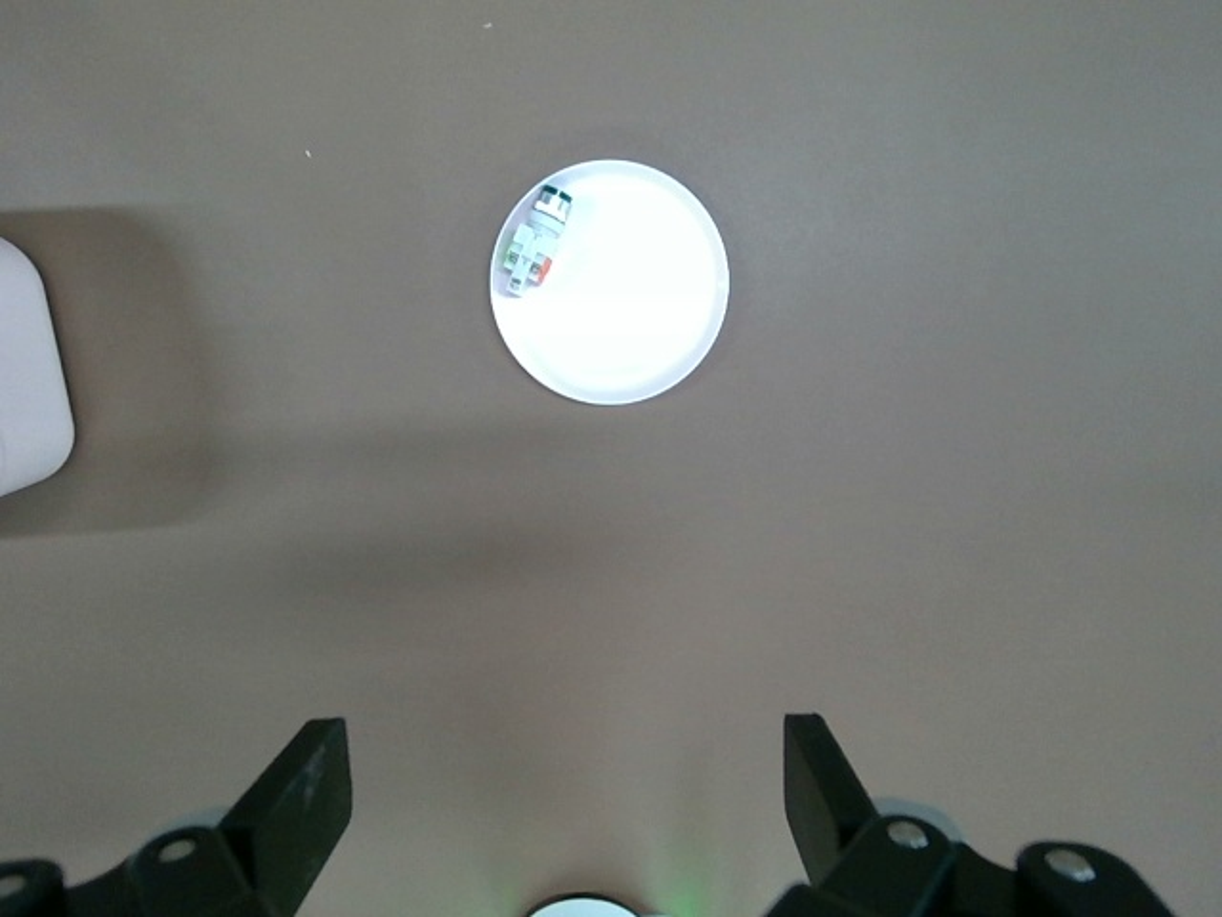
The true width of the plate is 18.6 centimetres.
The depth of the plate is 58.9 centimetres.
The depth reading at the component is 54.4 centimetres.
